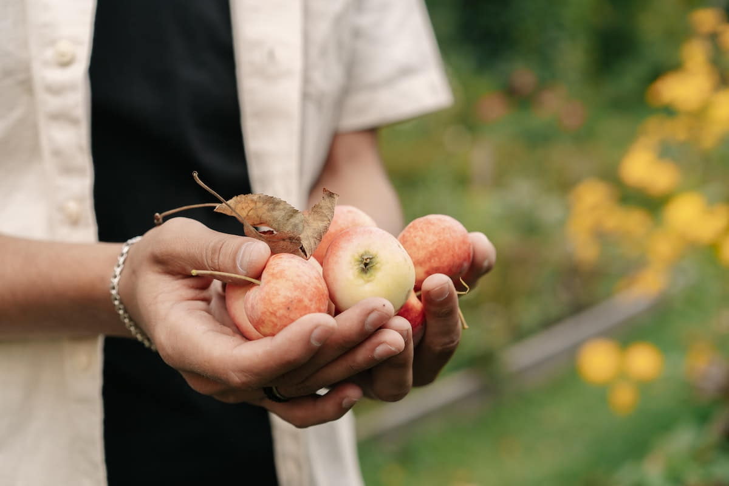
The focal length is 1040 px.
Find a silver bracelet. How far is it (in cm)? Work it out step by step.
Location: (119, 300)
Endpoints: (121, 246), (146, 347)
Span in the image = √((146 - 121)² + (347 - 246)²) = 104 px
True span ≈ 6.3 cm
Depth = focal length · true span / span in the image = 1040 · 6.3 / 104 = 63.0 cm
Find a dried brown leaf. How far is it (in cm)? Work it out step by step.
Location: (282, 221)
Endpoints: (215, 209), (327, 228)
Span in the image = √((327 - 215)² + (228 - 209)²) = 114 px
True span ≈ 6.5 cm
Depth = focal length · true span / span in the image = 1040 · 6.5 / 114 = 59.3 cm
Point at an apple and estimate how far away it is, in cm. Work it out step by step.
Location: (277, 296)
Endpoints: (232, 318), (321, 274)
Span in the image = √((321 - 232)² + (318 - 274)²) = 99 px
True span ≈ 5.5 cm
Depth = focal length · true span / span in the image = 1040 · 5.5 / 99 = 57.8 cm
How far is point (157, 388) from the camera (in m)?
0.702
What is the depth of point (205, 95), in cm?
72.3
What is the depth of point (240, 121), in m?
0.743
